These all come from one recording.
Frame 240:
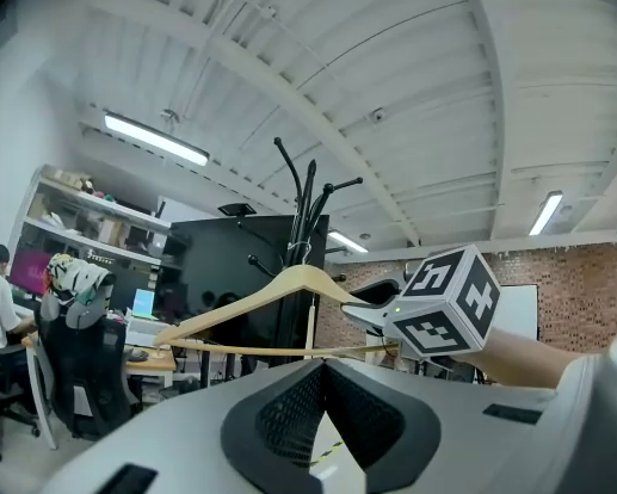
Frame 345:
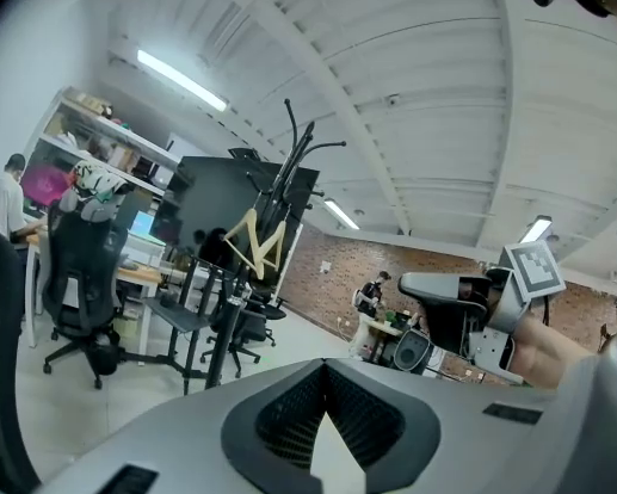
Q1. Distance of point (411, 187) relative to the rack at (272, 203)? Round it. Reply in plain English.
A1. Estimated: 2.7 m.

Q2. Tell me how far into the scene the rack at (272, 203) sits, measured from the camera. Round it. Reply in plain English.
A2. About 0.6 m from the camera.

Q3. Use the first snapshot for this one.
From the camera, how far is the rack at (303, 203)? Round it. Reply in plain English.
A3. That's 0.5 m.

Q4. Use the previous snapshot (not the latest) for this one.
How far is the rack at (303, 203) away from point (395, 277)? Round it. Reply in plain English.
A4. approx 0.4 m

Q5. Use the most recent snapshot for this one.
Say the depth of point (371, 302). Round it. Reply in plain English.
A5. Maybe 3.0 m.

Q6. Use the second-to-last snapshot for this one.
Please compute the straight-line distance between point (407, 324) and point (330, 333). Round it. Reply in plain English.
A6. I get 4.7 m.

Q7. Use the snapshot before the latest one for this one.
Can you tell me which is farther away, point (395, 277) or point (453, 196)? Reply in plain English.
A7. Farther: point (453, 196)

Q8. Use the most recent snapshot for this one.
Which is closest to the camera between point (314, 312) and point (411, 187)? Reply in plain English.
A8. Point (411, 187), by the look of it.

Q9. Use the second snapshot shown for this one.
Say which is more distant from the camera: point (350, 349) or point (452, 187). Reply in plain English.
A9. Point (350, 349) sits farther back.

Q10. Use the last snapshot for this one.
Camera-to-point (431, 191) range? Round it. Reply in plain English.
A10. The depth is 2.4 m.

